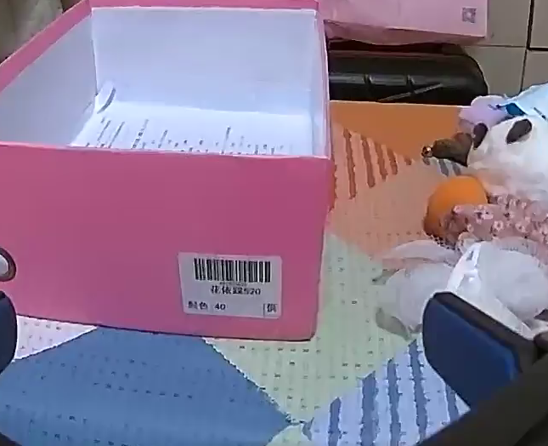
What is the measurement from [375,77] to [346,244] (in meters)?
0.699

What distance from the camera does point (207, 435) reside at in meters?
0.279

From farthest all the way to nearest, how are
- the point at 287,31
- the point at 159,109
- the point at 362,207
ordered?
the point at 159,109, the point at 287,31, the point at 362,207

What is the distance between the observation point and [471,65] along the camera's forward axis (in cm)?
107.2

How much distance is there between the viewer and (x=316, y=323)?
1.068 ft

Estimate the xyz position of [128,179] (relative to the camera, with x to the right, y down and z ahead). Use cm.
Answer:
(-6.5, -1.9, 27.9)

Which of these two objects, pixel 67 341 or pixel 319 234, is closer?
pixel 319 234

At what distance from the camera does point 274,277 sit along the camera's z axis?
0.306m

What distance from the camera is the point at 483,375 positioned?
11.1 centimetres

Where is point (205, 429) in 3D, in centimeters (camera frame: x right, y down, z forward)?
(-3.0, 9.6, 28.2)

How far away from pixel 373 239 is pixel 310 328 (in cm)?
10.7

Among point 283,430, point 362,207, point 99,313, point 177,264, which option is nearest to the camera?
point 283,430

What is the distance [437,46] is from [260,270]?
932 mm

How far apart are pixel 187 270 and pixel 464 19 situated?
897 millimetres

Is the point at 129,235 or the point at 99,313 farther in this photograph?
the point at 99,313

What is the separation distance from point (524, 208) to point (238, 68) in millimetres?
277

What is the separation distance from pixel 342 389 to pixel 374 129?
0.301m

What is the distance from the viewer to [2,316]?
0.122 metres

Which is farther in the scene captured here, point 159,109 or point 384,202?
point 159,109

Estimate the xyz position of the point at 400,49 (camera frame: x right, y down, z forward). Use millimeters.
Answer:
(234, -309, 1108)

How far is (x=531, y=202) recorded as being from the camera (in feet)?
1.270

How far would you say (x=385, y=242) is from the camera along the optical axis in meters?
0.411

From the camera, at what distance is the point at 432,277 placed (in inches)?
12.55
